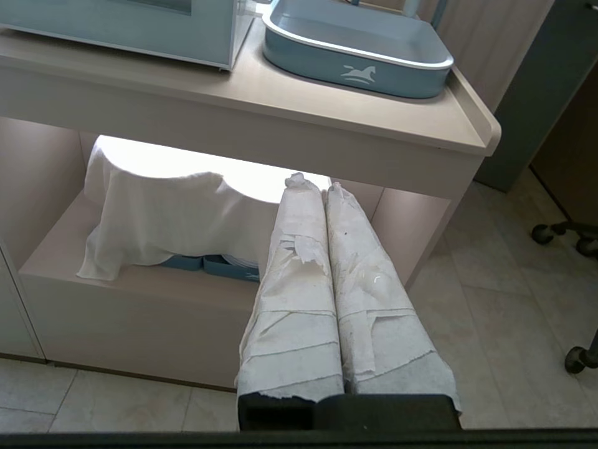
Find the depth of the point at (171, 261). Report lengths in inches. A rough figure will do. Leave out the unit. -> 37
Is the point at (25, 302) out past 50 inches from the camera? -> no
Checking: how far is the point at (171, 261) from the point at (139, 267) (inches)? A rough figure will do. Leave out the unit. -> 3
